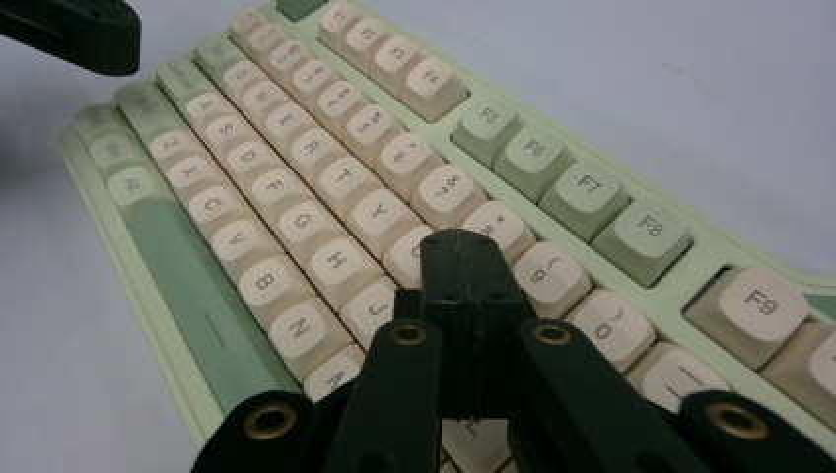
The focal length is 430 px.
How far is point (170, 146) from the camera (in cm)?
15.6
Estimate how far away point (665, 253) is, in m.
0.104
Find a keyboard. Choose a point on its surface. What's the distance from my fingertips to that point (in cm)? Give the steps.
Where the fingertips would meet: pixel (451, 261), depth ≈ 11.2 cm
Keyboard: pixel (308, 142), depth ≈ 14.8 cm
Forward = object depth - fingertip depth = 14.8 - 11.2 = 3.6 cm
Right of the fingertips ≈ -4.6 cm
Down from the fingertips ≈ -3.9 cm
Distance = sqrt(forward^2 + right^2 + down^2) = sqrt(3.6^2 + (-4.6)^2 + (-3.9)^2) = 7.0 cm
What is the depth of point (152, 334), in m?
0.125
